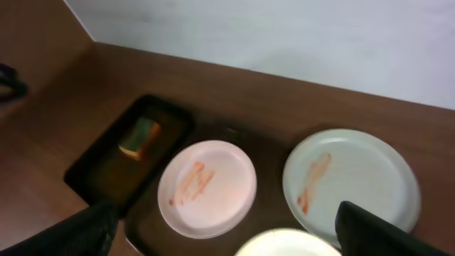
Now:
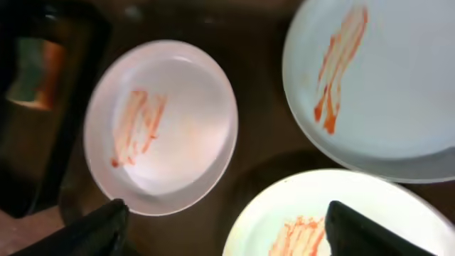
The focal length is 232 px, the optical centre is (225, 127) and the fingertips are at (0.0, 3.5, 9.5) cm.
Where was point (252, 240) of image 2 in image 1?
out of view
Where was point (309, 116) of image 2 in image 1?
[294, 201]
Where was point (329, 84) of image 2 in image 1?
[308, 187]
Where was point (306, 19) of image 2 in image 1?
[300, 151]
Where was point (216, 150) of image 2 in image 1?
[237, 208]
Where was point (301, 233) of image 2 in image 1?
out of view
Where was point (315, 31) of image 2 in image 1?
[304, 158]
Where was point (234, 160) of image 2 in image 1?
[246, 217]
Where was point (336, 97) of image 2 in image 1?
[311, 195]
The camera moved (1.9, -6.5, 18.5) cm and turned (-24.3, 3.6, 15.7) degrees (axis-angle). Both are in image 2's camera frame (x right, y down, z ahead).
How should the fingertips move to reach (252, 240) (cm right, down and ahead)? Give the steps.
Match in image 1: out of view, so can't triangulate
Depth by eye ≈ 21.1 cm
Right of the camera = (x - centre x) * depth / focal length = (252 - 225) * 21.1 / 232 = 2.5 cm
Down from the camera = (y - centre y) * depth / focal length = (240 - 127) * 21.1 / 232 = 10.3 cm
Offset = (right, down, depth) - fingertips = (2.5, 10.3, 21.1) - (0.0, 3.5, 9.5) = (2.5, 6.8, 11.6) cm
Between the fingers? no
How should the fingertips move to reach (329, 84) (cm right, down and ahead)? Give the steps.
Match in image 1: (308, 187)
Lens distortion: small
Corrected for the turn = (308, 187) rotated by (24.3, -3.6, -15.7) degrees = (291, 66)
Disparity in x = 291 - 329 = -38 px
Pixels from centre = 291 - 225 = 66 px
Depth = (focal length * move right - pixels from centre * move ahead) / disparity = (232 * 1.9 - 66 * 18.5) / (-38) = (440.8 - 1221) / (-38) = -780.2 / (-38) = 20.5 cm
Right of the camera = (x - centre x) * depth / focal length = (329 - 225) * 20.5 / 232 = 9.2 cm
Down from the camera = (y - centre y) * depth / focal length = (84 - 127) * 20.5 / 232 = -3.8 cm
Offset = (right, down, depth) - fingertips = (9.2, -3.8, 20.5) - (0.0, 3.5, 9.5) = (9.2, -7.3, 11.0) cm
Between the fingers? no
